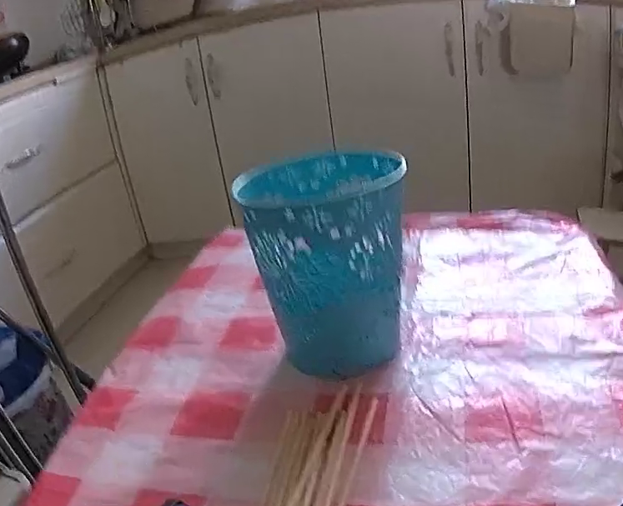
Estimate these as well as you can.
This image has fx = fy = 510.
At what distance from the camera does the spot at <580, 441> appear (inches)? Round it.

Estimated at 11 inches.

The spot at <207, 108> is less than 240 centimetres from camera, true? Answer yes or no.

yes

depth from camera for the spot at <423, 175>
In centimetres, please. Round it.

Approximately 139 centimetres.

